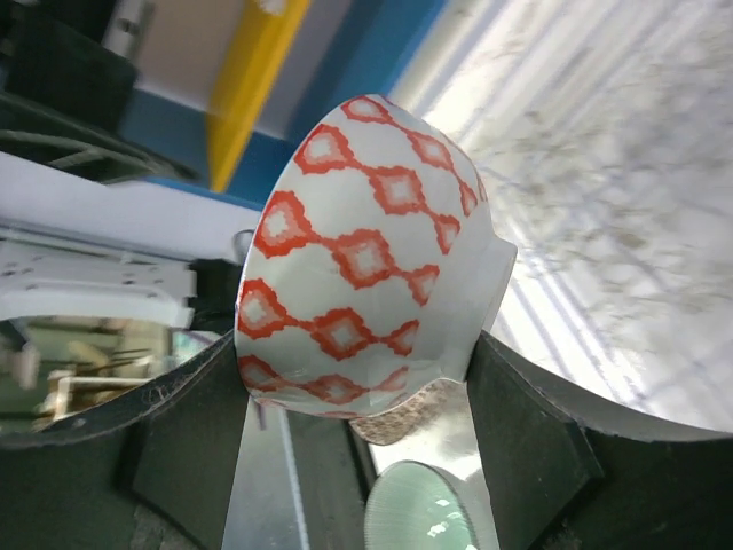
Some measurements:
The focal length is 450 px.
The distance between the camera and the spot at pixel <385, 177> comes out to 0.115 m.
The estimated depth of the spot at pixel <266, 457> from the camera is 0.616 m.
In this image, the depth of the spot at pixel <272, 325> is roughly 0.115 m.
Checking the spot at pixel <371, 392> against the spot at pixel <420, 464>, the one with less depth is the spot at pixel <371, 392>.
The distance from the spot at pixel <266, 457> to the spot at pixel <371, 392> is 0.553 m.
